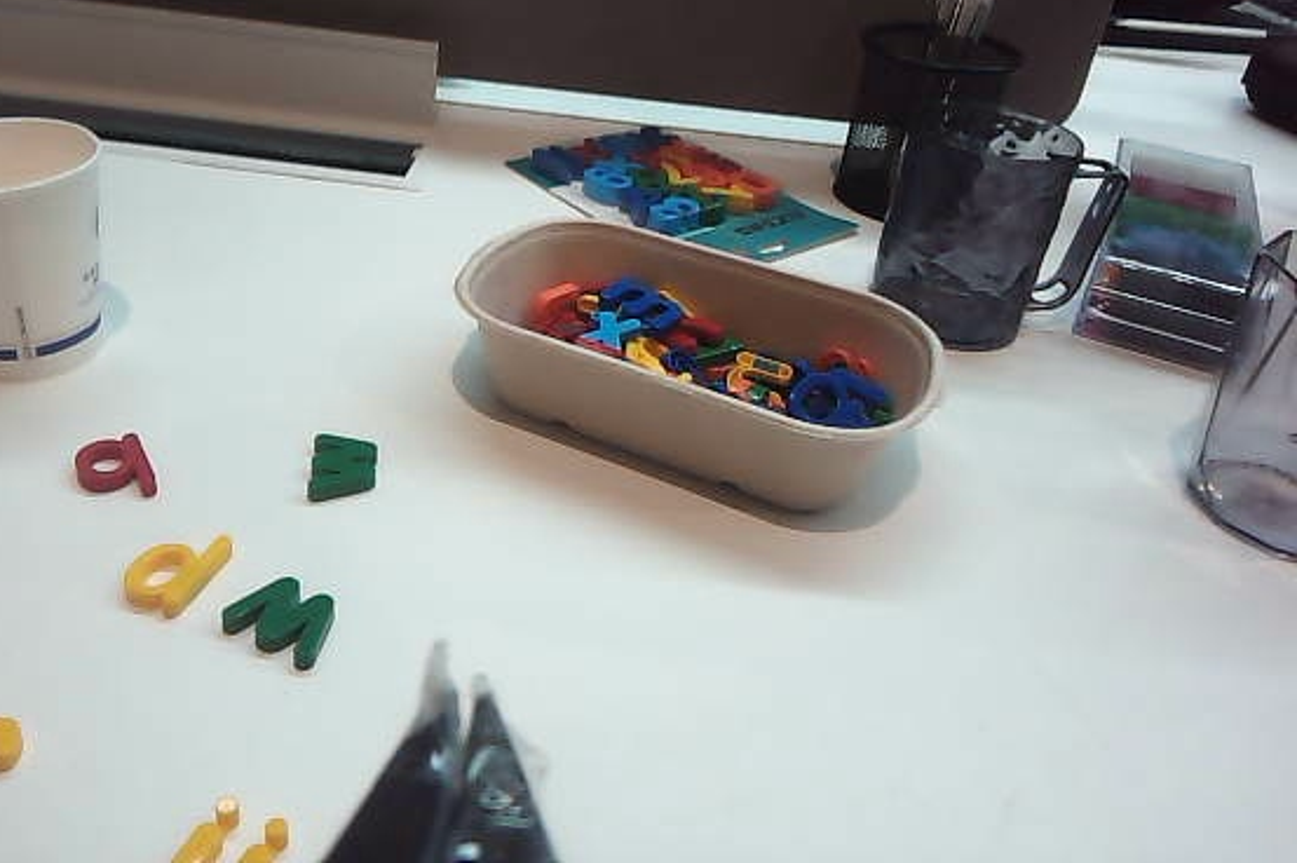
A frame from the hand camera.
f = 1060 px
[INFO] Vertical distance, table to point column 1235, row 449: 2.9 centimeters.
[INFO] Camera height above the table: 25.2 centimeters.
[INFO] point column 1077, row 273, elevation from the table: 2.7 centimeters.
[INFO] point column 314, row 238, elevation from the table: 0.0 centimeters.
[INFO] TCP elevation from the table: 17.2 centimeters.
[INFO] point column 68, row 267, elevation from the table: 4.7 centimeters.
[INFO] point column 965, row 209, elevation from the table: 6.8 centimeters.
